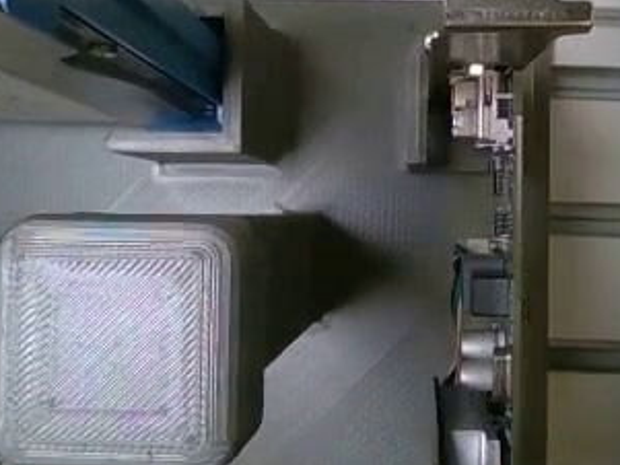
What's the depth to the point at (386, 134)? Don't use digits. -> twenty-three centimetres
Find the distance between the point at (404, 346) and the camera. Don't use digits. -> twenty-three centimetres
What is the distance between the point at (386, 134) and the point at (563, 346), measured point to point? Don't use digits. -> eight centimetres
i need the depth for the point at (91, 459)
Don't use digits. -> nine centimetres
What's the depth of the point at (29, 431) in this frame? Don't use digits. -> ten centimetres
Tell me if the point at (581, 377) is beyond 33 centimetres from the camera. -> no
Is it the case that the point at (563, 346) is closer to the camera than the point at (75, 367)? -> no
